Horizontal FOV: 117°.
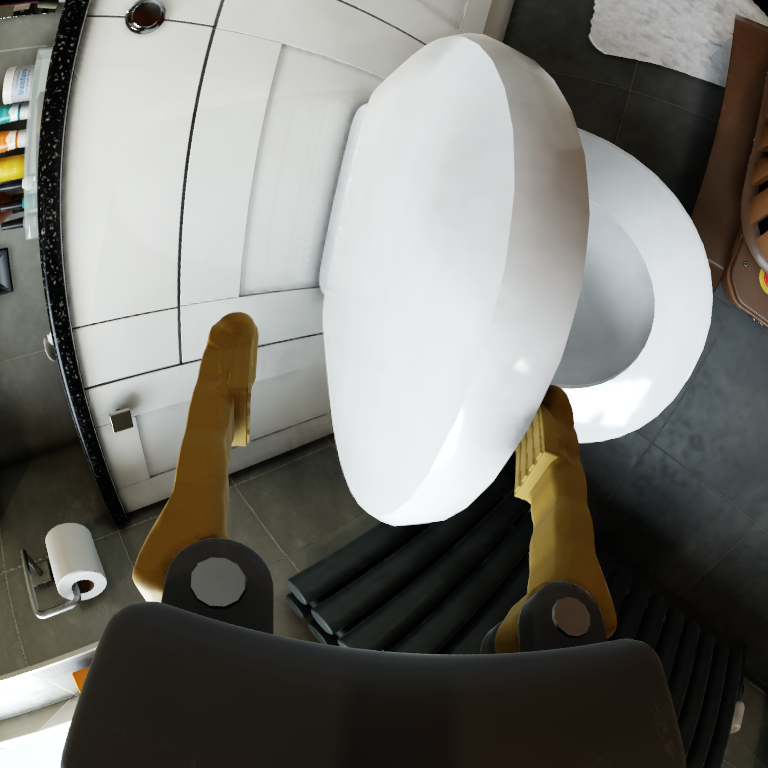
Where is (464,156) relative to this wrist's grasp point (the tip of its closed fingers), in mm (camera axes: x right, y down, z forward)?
(26, -86, -13)

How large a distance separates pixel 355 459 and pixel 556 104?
227 millimetres

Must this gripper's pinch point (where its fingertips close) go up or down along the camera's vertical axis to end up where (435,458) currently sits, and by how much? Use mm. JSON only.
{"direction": "down", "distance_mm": 29}

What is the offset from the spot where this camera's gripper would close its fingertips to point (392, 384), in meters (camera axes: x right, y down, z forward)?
(0.000, 0.001, 0.046)

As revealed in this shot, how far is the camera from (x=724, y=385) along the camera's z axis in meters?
0.511

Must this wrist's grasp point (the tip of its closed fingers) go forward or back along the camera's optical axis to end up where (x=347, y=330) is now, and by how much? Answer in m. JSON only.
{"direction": "forward", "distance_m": 0.184}

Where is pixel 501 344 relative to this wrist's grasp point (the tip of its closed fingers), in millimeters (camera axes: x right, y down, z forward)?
(31, -11, -27)

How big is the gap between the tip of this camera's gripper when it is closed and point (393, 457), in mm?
52

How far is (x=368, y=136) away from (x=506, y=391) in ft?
1.173

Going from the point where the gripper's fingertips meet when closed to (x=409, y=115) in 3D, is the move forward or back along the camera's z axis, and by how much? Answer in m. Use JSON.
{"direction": "forward", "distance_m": 0.063}

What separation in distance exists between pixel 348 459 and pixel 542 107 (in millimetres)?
246

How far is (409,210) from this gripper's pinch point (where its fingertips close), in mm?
101

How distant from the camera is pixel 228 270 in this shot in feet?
1.693

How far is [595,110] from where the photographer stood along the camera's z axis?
538 millimetres

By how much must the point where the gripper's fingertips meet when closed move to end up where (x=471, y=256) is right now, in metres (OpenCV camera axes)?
(0.025, -0.041, -0.018)

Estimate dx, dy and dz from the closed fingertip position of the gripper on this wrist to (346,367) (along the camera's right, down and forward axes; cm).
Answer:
(-3.5, -1.2, 17.0)

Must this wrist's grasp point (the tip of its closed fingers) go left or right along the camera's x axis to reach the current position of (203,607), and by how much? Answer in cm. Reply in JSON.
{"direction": "left", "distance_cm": 3.2}

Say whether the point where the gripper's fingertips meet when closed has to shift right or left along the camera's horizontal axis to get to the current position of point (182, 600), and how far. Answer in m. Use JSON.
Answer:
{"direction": "left", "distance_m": 0.035}

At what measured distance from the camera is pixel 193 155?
37.7cm

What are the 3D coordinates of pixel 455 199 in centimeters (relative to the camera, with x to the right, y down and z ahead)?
(2.7, -6.9, 12.8)
